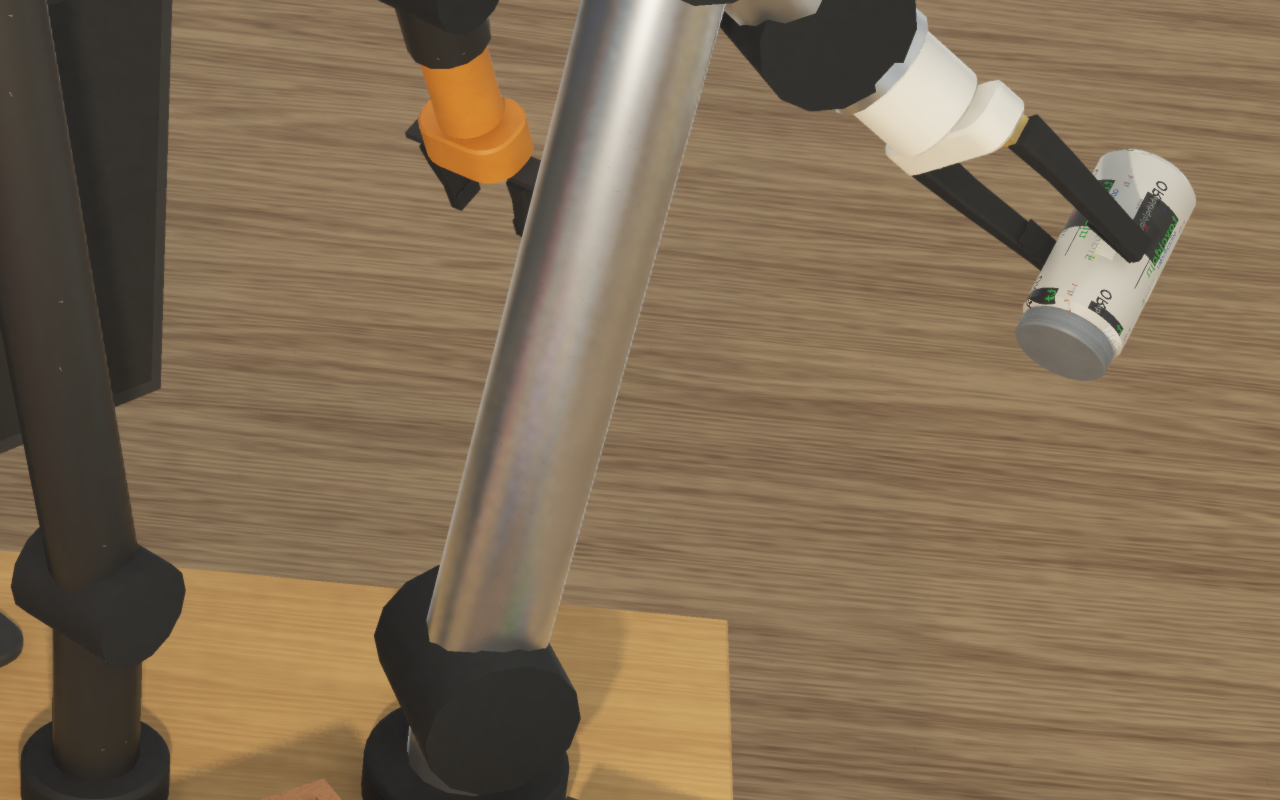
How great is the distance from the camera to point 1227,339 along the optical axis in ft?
13.17

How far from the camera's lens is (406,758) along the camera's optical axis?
190.6cm

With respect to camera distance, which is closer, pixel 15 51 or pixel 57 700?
pixel 15 51

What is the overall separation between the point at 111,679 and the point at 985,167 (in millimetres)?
2734

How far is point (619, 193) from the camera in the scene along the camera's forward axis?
1.66 meters

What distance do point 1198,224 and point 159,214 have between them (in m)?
2.55

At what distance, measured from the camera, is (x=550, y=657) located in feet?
6.05

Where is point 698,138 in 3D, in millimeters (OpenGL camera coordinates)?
(87, 389, -4328)

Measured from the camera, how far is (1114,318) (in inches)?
72.10

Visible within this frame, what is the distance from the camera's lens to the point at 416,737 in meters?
1.85

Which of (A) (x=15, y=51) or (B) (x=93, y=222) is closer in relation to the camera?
(A) (x=15, y=51)

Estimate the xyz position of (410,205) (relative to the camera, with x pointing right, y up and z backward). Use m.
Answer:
(-0.320, 0.272, -4.063)

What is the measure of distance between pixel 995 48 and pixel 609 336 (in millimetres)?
3095

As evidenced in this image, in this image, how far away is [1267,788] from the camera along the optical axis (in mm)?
3208

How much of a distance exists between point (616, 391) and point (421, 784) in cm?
31.3

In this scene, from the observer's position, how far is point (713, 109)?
4412mm

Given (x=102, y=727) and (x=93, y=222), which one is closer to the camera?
(x=102, y=727)
